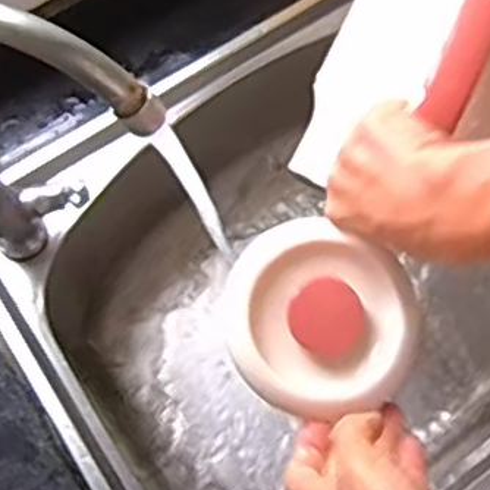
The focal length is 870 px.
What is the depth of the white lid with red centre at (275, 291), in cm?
55.3
